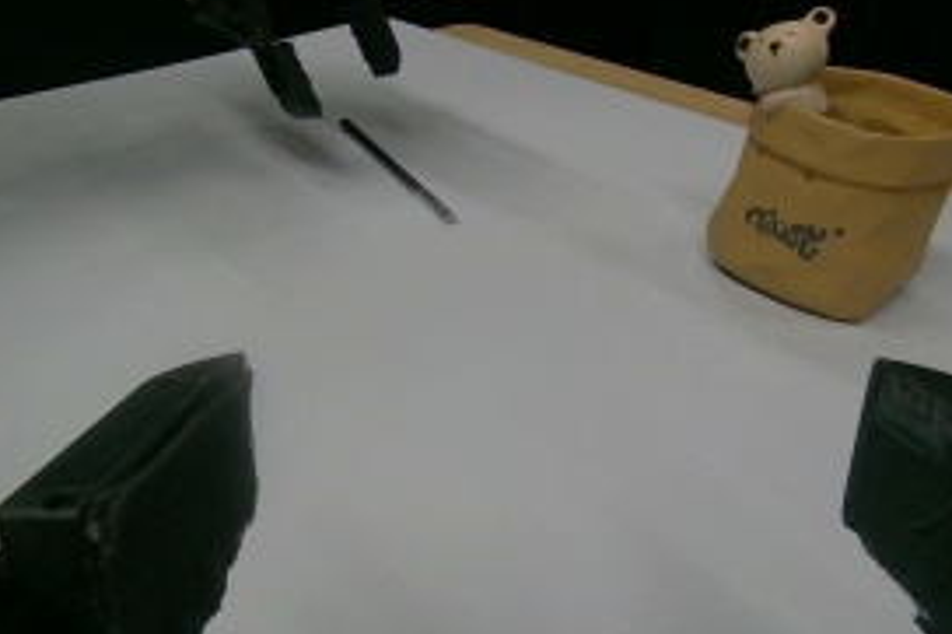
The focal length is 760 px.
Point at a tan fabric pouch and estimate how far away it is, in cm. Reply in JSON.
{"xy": [841, 190], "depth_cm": 27.2}
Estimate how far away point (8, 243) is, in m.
0.359
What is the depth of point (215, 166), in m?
0.427
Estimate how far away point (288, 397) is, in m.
0.269
